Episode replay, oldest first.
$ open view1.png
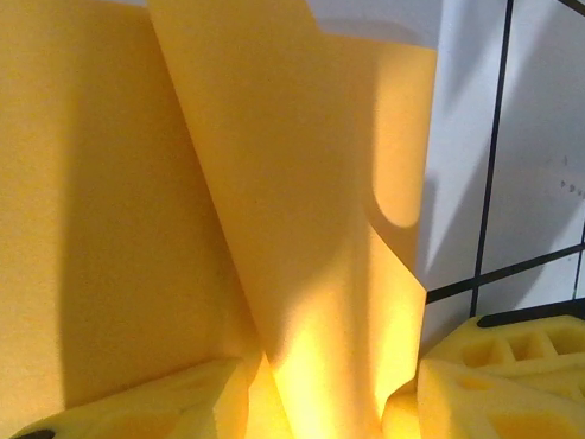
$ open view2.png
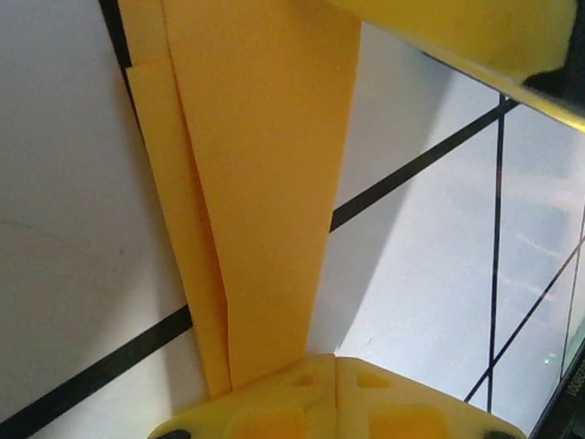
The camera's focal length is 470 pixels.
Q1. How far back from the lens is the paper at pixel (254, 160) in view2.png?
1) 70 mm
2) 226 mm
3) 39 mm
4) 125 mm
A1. 1

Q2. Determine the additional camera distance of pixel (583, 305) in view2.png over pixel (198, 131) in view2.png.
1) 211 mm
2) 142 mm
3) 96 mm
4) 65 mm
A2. 1

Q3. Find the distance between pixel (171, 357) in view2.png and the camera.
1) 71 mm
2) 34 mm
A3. 1

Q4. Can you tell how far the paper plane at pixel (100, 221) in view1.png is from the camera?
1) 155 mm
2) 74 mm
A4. 2

